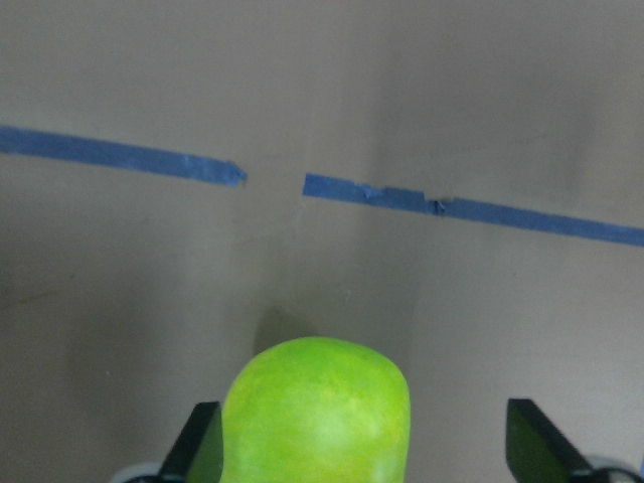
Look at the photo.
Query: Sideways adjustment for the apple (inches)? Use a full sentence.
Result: The sideways correction needed to align the end effector with the apple is 0.6 in left.
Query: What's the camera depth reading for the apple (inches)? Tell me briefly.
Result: Measured from the camera, the apple is 6.5 in away.
